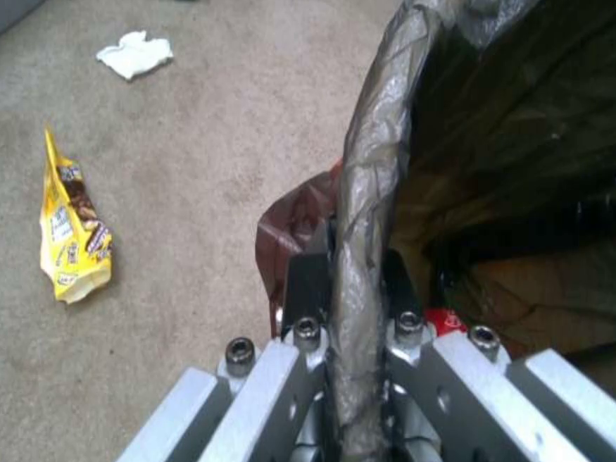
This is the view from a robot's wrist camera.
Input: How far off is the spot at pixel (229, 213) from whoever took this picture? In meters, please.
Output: Roughly 0.517 meters.
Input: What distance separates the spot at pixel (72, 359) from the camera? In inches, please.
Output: Looks like 14.3 inches.
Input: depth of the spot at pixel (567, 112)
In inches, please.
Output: About 6.1 inches.
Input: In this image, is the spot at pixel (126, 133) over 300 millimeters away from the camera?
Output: Yes.
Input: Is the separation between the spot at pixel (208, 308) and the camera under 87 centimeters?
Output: Yes.
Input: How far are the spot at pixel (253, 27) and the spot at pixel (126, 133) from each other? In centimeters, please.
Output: approx 42.5 centimeters
